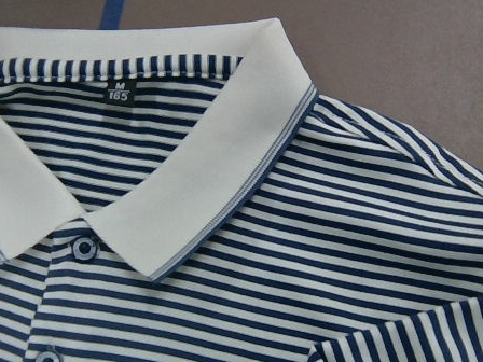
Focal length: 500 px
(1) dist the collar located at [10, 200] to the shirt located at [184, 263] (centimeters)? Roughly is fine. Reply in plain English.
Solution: From the collar located at [10, 200] to the shirt located at [184, 263] it is 8 cm.
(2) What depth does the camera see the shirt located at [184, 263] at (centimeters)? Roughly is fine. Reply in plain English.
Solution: The camera sees the shirt located at [184, 263] at a depth of 22 cm.
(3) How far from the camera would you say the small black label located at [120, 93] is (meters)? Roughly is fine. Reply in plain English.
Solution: In this image, the depth of the small black label located at [120, 93] is roughly 0.23 m.
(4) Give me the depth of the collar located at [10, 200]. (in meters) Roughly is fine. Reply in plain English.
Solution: The collar located at [10, 200] sits 0.22 m from the camera.
